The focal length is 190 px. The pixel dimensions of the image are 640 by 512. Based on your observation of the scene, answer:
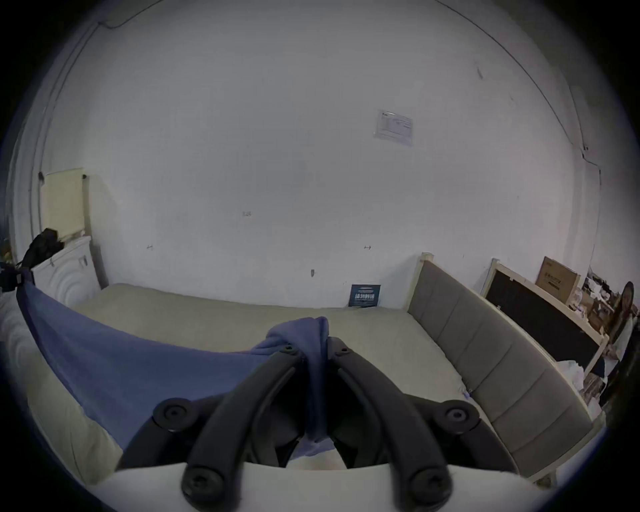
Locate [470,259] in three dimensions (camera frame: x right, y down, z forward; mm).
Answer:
(1056, 19, 1064)

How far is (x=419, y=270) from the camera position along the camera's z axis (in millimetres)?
953

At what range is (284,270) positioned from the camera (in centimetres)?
94.4

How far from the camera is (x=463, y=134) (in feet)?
2.520

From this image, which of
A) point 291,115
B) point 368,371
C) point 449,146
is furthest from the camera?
point 449,146

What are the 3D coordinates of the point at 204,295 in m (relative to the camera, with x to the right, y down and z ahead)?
(-0.659, 0.223, 0.940)

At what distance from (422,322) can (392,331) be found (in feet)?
0.580

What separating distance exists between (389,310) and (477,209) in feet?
2.923

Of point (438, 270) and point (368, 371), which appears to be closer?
point (368, 371)

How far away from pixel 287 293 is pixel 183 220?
67.6 cm

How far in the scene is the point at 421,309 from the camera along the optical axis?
86.8 centimetres

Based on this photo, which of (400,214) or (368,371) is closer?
(368,371)

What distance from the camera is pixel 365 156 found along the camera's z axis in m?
0.795

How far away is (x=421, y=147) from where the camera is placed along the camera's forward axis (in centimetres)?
79.2

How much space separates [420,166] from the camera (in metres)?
0.829

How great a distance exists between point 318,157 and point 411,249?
27.02 inches

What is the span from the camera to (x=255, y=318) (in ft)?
2.734

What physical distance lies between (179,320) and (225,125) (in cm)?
93.7

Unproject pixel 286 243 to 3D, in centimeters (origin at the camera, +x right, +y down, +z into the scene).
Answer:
(-16.1, -6.2, 89.9)

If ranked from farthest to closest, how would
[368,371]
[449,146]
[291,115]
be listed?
1. [449,146]
2. [291,115]
3. [368,371]

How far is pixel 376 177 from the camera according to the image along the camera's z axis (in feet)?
2.739

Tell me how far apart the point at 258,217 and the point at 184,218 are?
1.328ft

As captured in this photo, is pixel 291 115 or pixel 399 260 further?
pixel 399 260
